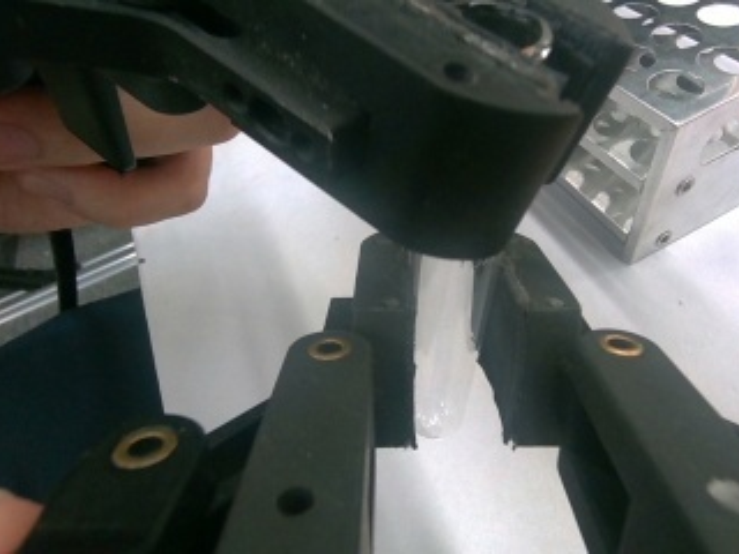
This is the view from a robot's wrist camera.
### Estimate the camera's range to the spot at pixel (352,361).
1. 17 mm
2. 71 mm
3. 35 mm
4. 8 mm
2. 71 mm

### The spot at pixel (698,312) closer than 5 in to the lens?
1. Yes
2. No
2. No

